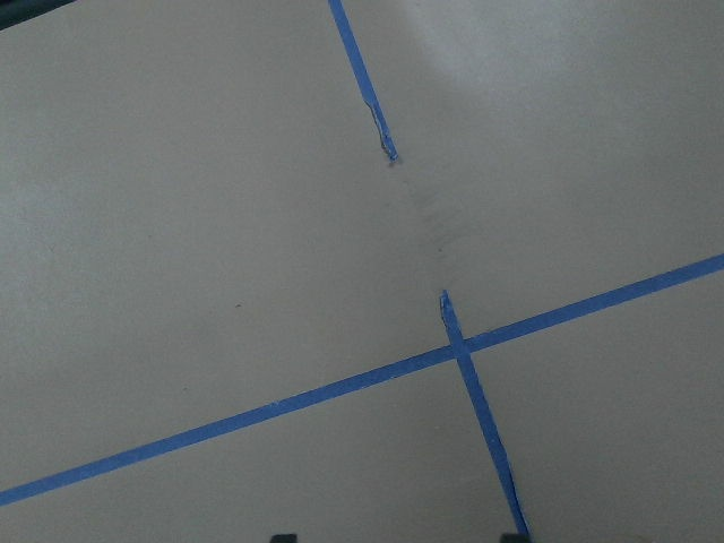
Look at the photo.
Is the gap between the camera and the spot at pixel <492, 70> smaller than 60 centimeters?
Yes
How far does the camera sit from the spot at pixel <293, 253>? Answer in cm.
Around 39.6 centimeters
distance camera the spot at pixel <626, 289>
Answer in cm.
Around 35.8 centimeters
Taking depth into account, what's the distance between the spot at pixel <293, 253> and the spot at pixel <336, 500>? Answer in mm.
Around 176 millimeters
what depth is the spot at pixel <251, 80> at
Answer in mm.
Around 432 millimeters
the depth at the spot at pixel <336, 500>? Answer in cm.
Around 35.5 centimeters
